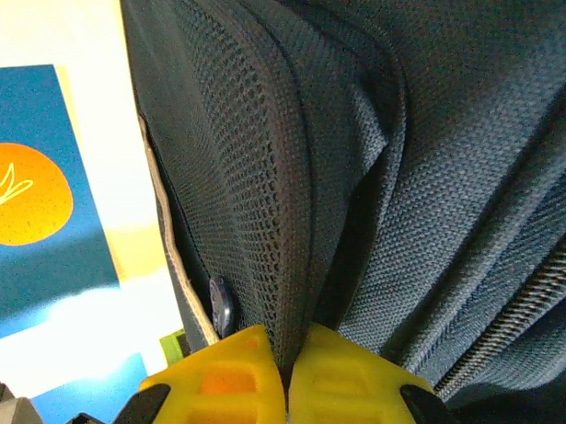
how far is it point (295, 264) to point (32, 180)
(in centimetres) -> approximately 64.3 cm
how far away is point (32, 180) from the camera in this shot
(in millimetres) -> approximately 569 mm
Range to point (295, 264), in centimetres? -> approximately 7.1 cm
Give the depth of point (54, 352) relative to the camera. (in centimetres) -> approximately 62.2 cm
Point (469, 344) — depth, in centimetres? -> approximately 10.2 cm
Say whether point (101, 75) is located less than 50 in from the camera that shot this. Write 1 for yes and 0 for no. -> 1
